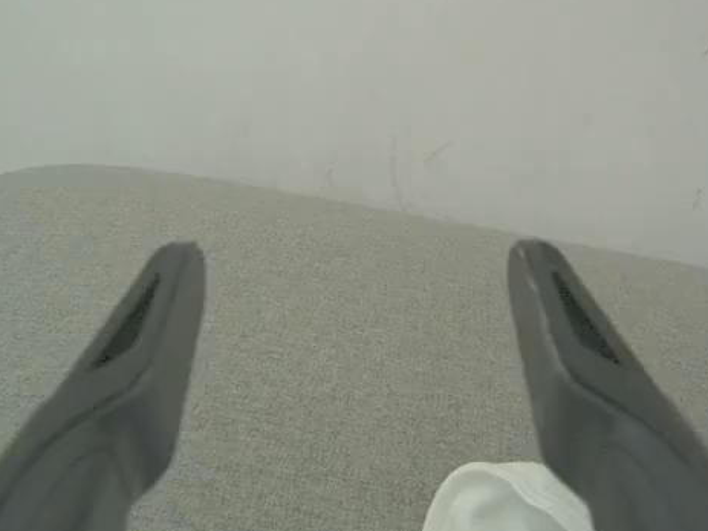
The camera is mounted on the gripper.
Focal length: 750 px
Depth to the spot at 347,522, please.
=> About 28.3cm from the camera.
How far from the camera would you say the spot at 376,343 is?
=> The camera is 37.3cm from the spot at 376,343.
Distance of the spot at 409,490 from the lens?
=> Estimated at 29.6cm.
Depth ordering question: the spot at 609,241 in front of the spot at 416,447 relative to the camera? (Y/N)
=> N
How much distance lies between the spot at 416,447 and the spot at 409,490, point to point?
=> Around 2.3cm.
Could you estimate how far the spot at 491,358 is from the camera?
=> Its depth is about 36.9cm.
